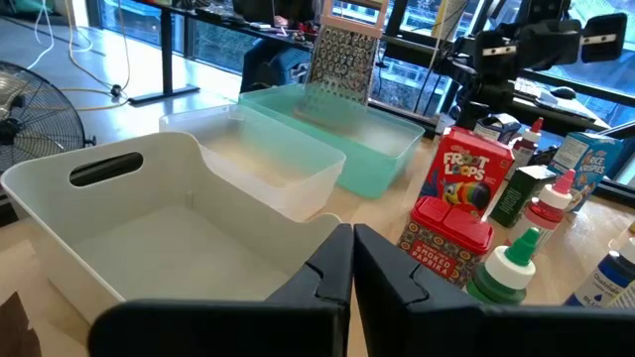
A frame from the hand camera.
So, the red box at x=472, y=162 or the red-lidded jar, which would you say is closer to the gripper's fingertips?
red-lidded jar

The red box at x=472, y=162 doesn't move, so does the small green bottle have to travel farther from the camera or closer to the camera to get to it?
farther

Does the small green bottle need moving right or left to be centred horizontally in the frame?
left

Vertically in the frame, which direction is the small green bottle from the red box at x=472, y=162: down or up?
down

